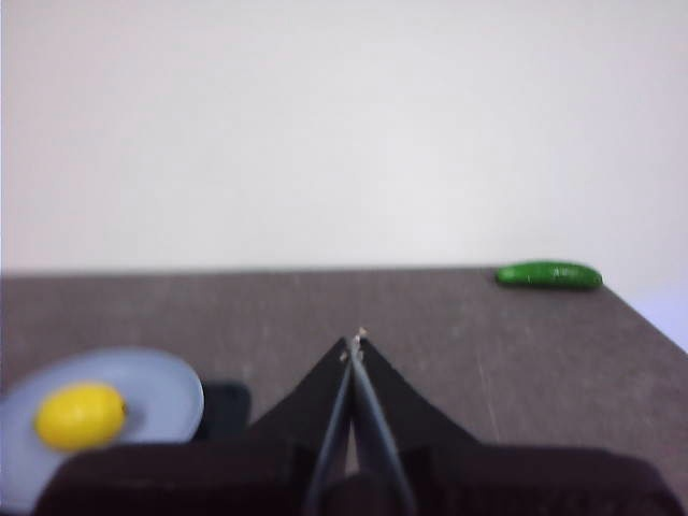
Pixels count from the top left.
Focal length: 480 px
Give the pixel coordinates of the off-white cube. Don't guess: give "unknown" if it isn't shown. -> unknown
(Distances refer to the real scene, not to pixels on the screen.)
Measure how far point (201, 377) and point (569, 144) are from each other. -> roughly 25.6 inches
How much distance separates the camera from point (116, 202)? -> roughly 29.7 inches
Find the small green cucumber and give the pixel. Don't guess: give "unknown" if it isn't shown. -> (548, 275)
